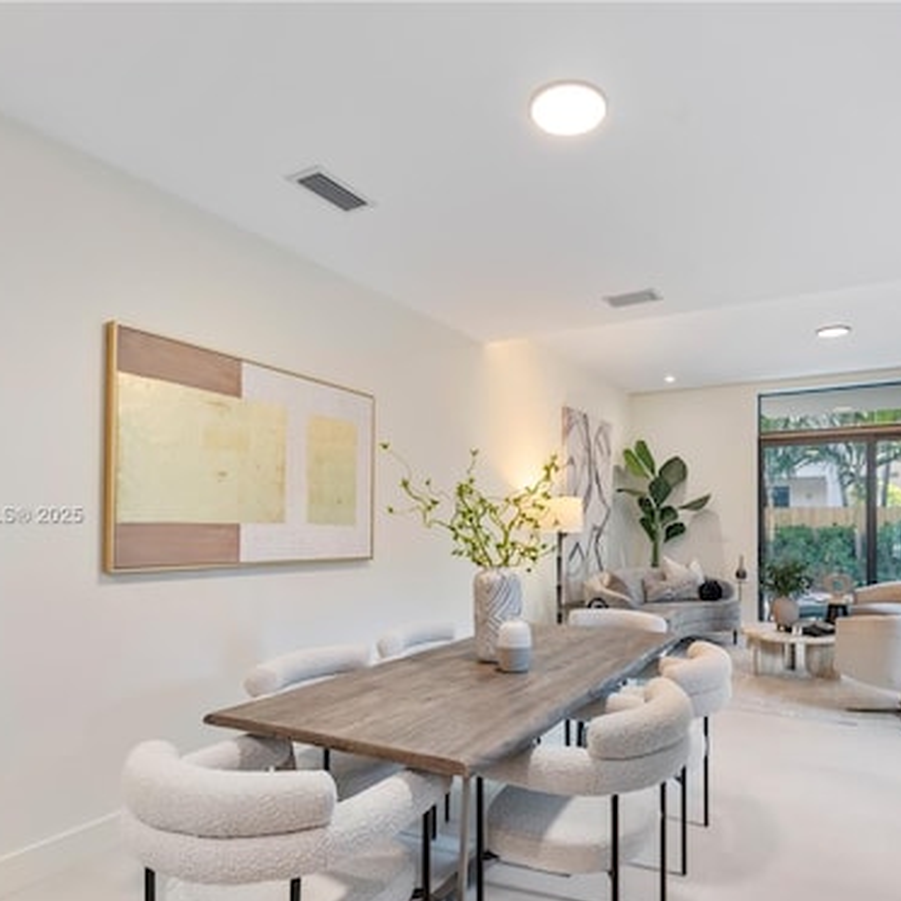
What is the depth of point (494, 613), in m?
2.334
